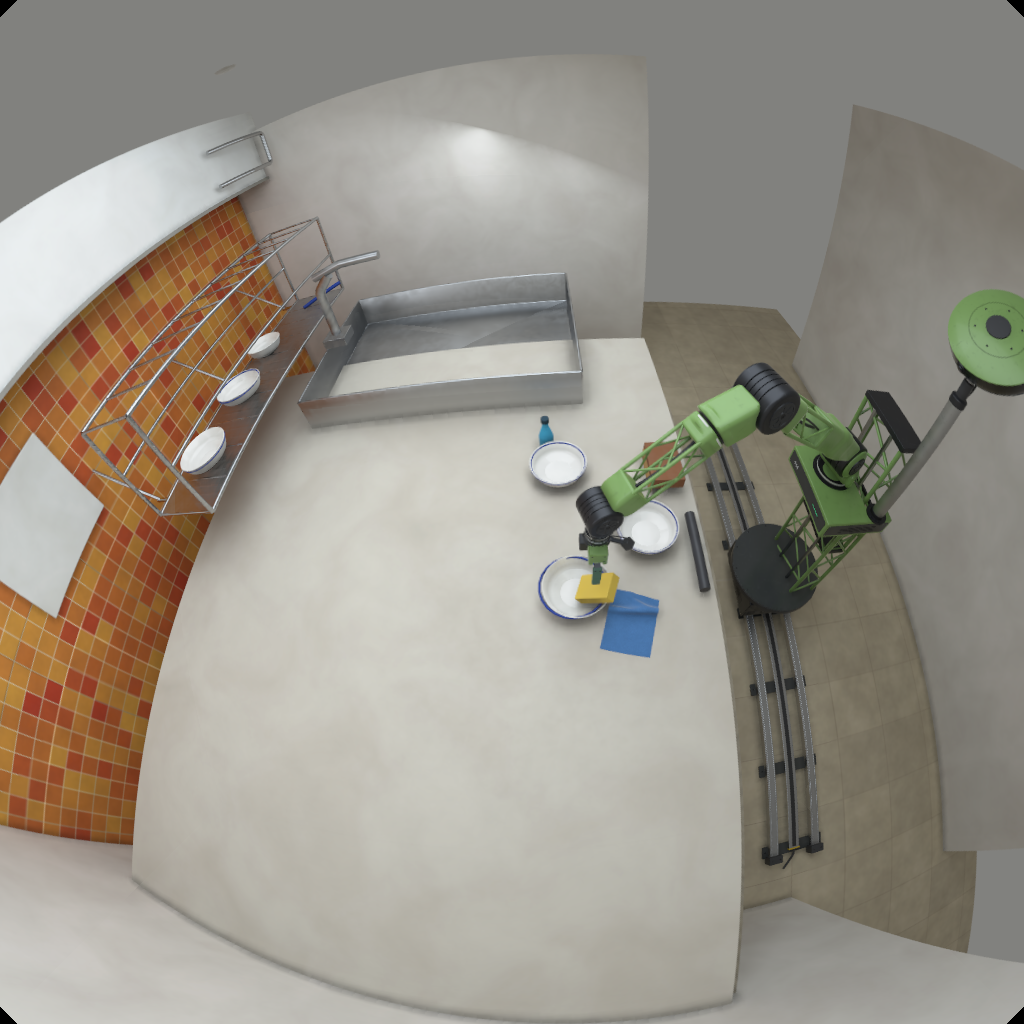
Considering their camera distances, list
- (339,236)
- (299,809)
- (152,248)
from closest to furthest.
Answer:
(299,809) → (152,248) → (339,236)

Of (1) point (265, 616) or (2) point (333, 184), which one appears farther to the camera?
(2) point (333, 184)

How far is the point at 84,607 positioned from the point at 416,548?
156.5 centimetres

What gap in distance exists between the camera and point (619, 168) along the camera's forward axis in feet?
6.300

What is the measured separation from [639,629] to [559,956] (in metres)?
0.975

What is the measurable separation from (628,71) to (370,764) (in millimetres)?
3313

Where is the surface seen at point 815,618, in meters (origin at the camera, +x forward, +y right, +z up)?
(1.876, 1.647, -0.578)

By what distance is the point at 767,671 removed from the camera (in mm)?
1778

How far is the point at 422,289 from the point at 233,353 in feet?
4.212

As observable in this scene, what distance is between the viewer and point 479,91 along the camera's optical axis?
1555 mm

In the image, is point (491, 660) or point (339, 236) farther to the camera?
point (339, 236)

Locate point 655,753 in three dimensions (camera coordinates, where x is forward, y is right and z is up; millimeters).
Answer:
(971, 381, -641)

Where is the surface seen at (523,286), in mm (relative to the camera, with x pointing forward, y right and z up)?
(2261, 67, 1311)

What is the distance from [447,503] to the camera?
1.530m

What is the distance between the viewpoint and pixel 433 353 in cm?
211.3

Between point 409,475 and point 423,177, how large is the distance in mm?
1924

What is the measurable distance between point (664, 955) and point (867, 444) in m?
2.978

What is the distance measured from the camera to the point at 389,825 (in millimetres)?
924

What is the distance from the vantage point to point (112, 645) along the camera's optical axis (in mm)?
1280

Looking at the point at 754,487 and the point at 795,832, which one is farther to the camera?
the point at 754,487

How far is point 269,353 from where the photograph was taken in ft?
6.114

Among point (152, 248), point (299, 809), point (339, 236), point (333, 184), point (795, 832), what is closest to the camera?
point (299, 809)

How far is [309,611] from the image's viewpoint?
1337 millimetres
